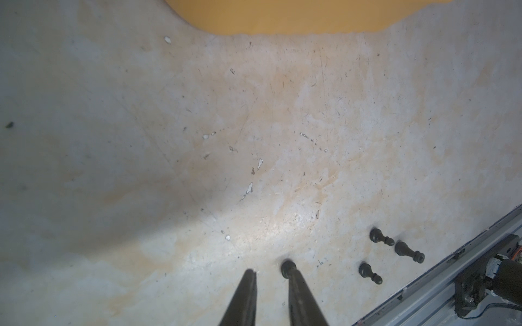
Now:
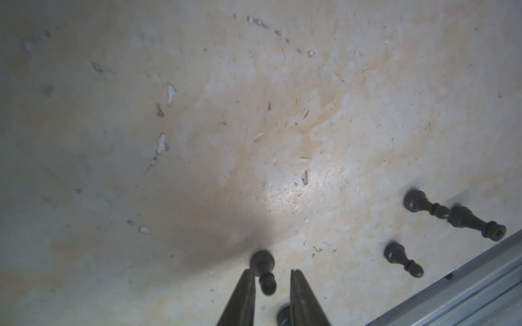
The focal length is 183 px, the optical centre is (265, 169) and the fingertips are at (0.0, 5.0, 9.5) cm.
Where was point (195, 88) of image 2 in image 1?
[271, 161]
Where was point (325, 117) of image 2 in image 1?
[329, 182]
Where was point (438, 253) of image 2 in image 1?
[391, 274]
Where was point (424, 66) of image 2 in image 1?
[377, 161]
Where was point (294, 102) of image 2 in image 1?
[316, 173]
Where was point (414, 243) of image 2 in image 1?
[376, 265]
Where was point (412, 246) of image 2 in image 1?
[375, 267]
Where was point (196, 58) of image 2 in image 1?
[274, 148]
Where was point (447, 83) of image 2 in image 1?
[389, 170]
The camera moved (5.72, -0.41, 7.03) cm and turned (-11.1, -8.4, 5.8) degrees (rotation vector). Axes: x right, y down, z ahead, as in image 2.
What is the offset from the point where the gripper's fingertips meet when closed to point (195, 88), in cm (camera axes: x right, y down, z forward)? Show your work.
In image 1: (271, 161)
Lens distortion: small
With the camera's turn undone = (271, 161) rotated by (11.1, 8.4, -5.8) degrees = (296, 122)
Parallax in x = 296 − 195 = 101 px
Pixels from centre = 296 − 265 = 31 px
Depth = (focal length × move right − pixels from centre × move ahead) / parallax = (183 × 5.72 − 31 × 7.03) / 101 = (1046.76 − 217.93) / 101 = 828.83 / 101 = 8.2 cm
Right of the camera ≈ -3.2 cm
Down from the camera ≈ -3.5 cm
Offset = (right, down, depth) − fingertips = (-3.2, -3.5, 8.2) − (0.0, 5.0, 9.5) = (-3.2, -8.5, -1.3) cm
Would closing now pinch that exact spot? no
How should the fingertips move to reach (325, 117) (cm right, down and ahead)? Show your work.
In image 1: (329, 182)
Lens distortion: small
With the camera's turn undone = (329, 182) rotated by (11.1, 8.4, -5.8) degrees = (361, 138)
Parallax in x = 361 − 325 = 36 px
Pixels from centre = 361 − 265 = 96 px
Depth = (focal length × move right − pixels from centre × move ahead) / parallax = (183 × 5.72 − 96 × 7.03) / 36 = (1046.76 − 674.88) / 36 = 371.88 / 36 = 10.3 cm
Right of the camera ≈ 3.4 cm
Down from the camera ≈ -2.8 cm
Offset = (right, down, depth) − fingertips = (3.4, -2.8, 10.3) − (0.0, 5.0, 9.5) = (3.4, -7.8, 0.8) cm
Would closing now pinch that exact spot? no
